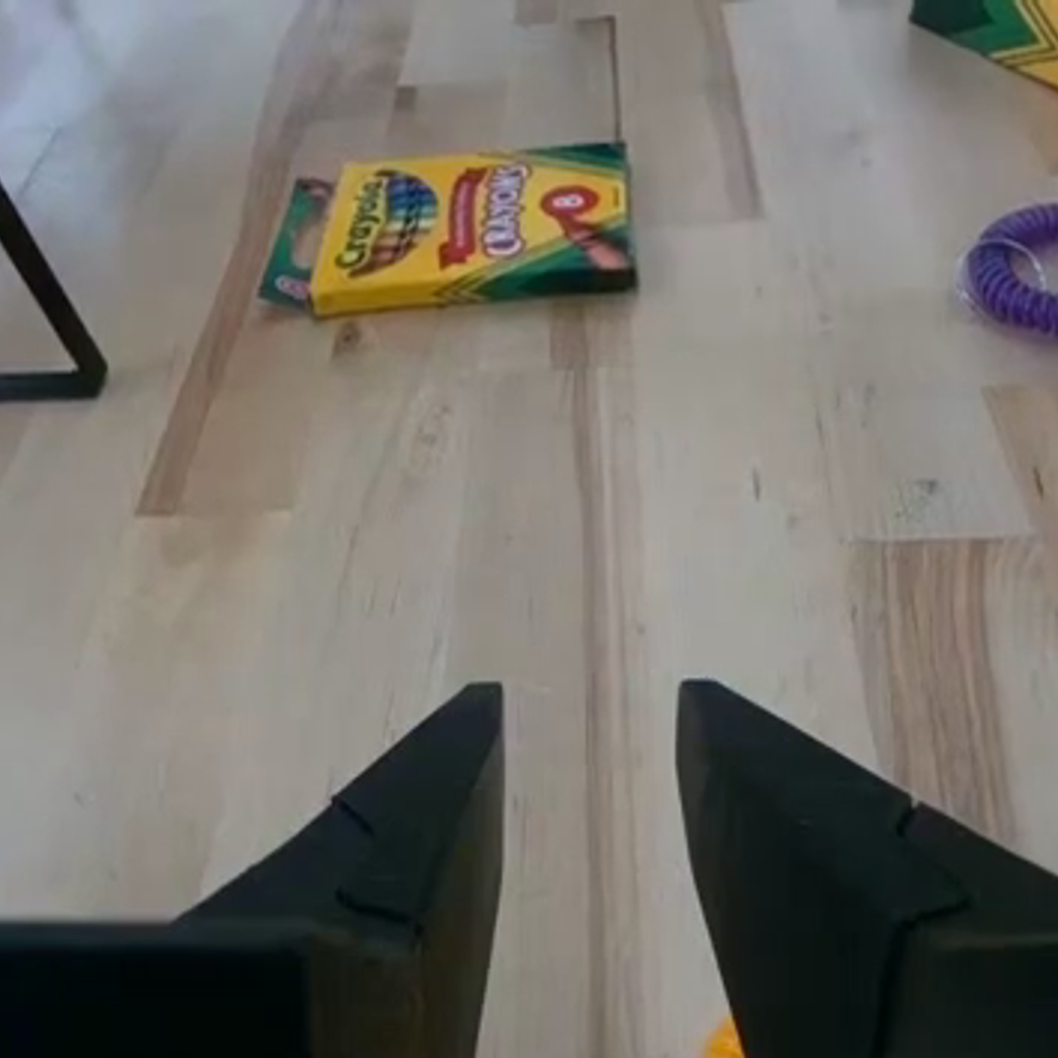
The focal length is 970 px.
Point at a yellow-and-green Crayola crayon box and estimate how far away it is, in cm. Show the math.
Location: (479, 225)
Opposite edges: (275, 244), (626, 215)
Apparent size = sqrt((626 - 275)^2 + (244 - 215)^2) = 352 px
Physical size: about 11.3 cm
Distance = focal length * physical size / apparent size = 970 * 11.3 / 352 = 31.1 cm
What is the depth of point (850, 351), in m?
0.259
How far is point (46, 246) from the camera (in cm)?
34.4
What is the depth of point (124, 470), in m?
0.266
